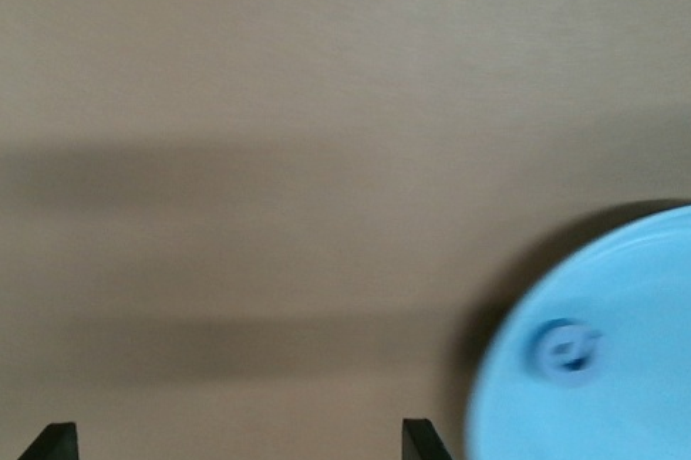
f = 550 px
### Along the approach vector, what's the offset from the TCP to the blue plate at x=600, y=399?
Around 94 millimetres

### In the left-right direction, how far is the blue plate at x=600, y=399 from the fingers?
Right by 168 millimetres

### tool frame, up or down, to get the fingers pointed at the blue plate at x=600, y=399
Down

